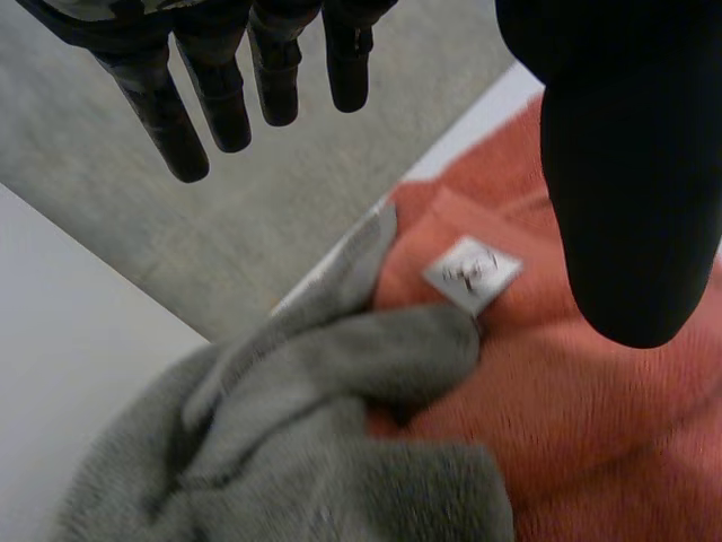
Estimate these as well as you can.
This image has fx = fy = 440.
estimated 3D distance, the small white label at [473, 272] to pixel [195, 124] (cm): 38.5
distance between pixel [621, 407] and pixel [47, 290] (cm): 40.2
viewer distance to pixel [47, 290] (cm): 35.6
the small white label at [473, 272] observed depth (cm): 21.2
